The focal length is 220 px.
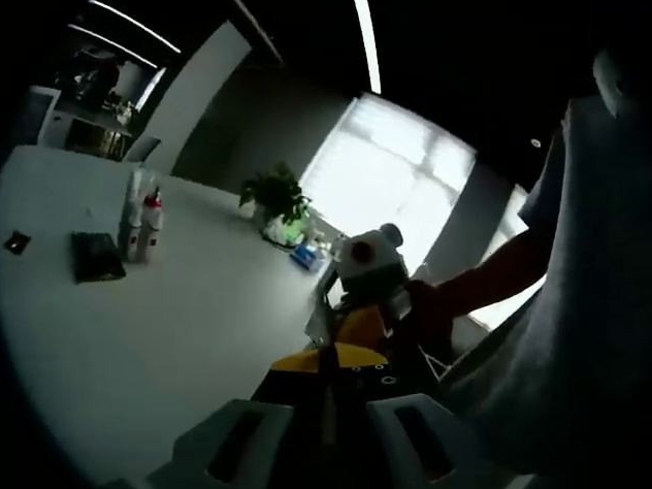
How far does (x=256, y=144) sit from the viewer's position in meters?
2.73

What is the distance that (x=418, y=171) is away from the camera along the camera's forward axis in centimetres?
236.4

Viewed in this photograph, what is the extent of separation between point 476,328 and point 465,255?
96.2 centimetres

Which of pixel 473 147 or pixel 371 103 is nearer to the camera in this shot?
pixel 473 147

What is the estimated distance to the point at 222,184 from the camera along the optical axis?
2.83m

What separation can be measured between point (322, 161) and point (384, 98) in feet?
4.12

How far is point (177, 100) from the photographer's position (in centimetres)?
178.1

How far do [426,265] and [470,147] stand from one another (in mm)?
1665

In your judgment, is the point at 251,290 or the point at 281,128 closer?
the point at 251,290

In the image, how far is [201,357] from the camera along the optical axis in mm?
267

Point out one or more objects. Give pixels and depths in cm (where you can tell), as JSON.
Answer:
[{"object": "dark flat sachet", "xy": [97, 256]}, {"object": "small dark packet", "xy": [15, 242]}, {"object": "white table", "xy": [182, 307], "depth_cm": 33.1}, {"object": "red cap", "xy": [153, 204], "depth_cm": 33.6}]

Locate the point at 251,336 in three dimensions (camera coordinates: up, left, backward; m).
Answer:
(-0.181, 0.147, -0.386)

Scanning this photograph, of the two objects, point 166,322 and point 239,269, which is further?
point 239,269

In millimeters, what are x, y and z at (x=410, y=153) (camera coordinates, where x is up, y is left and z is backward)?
(1122, -1027, -2383)

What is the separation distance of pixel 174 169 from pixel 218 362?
137.52 inches

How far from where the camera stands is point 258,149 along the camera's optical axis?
2.72 metres

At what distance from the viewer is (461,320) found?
2.17m

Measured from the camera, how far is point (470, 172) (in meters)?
2.18
